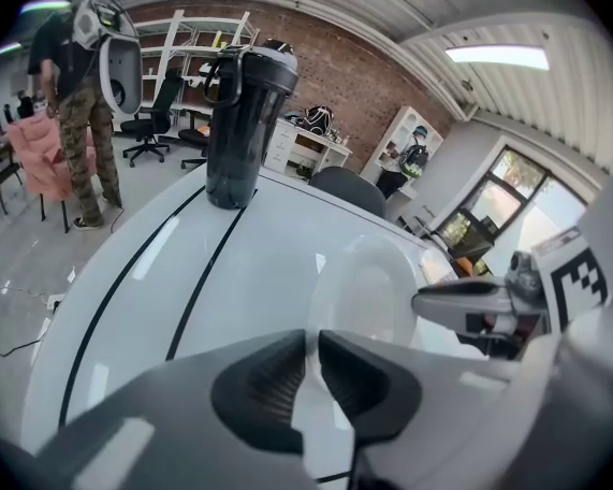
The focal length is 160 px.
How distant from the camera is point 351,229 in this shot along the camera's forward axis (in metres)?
0.329

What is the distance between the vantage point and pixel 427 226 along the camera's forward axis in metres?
2.539

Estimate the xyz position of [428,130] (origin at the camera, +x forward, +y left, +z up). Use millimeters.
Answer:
(2094, -2138, 2046)

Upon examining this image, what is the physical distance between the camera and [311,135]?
2054 mm

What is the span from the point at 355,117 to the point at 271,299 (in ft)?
10.495

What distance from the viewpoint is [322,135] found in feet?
6.876

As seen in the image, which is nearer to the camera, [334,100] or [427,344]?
[427,344]

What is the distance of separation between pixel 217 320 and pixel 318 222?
0.738 feet

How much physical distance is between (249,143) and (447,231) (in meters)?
3.681

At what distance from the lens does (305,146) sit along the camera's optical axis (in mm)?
2583

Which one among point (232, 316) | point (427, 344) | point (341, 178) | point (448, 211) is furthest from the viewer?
point (448, 211)

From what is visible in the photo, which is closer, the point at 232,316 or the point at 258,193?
the point at 232,316

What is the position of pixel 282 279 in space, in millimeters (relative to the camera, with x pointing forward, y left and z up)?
(180, 27, -40)

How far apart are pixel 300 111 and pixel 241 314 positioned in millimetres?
3068

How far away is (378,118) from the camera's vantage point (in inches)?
89.54

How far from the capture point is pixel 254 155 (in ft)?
0.587

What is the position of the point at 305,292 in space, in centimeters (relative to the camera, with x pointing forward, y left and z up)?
(18.0, 0.1, -5.5)

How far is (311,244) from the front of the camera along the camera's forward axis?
245mm

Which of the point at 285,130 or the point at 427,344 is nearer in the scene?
the point at 427,344

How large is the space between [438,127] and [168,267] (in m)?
4.176

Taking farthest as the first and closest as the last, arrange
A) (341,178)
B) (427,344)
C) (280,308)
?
(341,178) → (427,344) → (280,308)

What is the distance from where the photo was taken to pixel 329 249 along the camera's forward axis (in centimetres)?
25.2

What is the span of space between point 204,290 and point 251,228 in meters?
0.107
